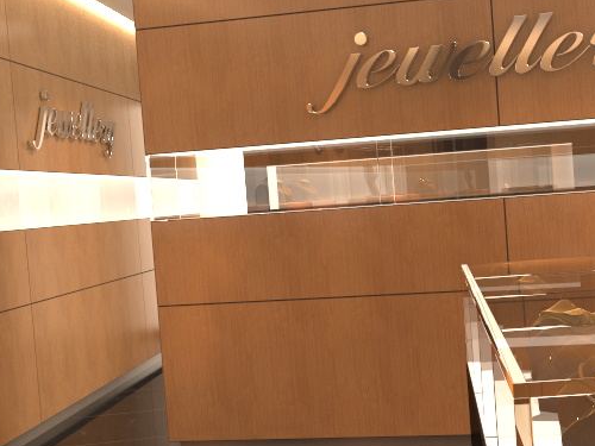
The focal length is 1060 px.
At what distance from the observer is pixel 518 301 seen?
8.40 ft

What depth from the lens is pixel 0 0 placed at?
739cm

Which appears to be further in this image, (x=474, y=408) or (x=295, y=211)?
(x=295, y=211)

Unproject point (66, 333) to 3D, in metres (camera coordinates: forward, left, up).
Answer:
(8.13, 1.72, -0.83)

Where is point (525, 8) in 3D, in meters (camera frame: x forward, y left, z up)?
(5.77, -1.26, 1.19)

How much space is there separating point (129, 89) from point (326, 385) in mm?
4986

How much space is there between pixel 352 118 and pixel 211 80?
2.93 feet

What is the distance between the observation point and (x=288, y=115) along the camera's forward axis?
6.22m

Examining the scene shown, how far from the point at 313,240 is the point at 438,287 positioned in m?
0.79

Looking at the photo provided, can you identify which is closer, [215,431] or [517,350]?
[517,350]

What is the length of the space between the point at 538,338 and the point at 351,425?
438 cm

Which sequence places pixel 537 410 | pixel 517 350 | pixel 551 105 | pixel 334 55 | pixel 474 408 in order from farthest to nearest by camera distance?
pixel 334 55 > pixel 551 105 > pixel 474 408 > pixel 517 350 > pixel 537 410

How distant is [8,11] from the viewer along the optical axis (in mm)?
7523

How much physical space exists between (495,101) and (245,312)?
6.33ft

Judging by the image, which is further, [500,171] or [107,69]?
[107,69]

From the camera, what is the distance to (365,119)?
6079mm

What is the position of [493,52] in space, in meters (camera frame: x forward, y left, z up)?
(5.84, -1.09, 0.95)

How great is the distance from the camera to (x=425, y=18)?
19.5 ft

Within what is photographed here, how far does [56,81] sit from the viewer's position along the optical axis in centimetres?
835

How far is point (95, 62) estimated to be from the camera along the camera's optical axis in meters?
9.36

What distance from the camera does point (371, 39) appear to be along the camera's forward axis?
605 centimetres

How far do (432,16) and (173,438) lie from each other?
297 centimetres

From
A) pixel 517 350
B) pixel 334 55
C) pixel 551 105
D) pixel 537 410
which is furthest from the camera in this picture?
pixel 334 55
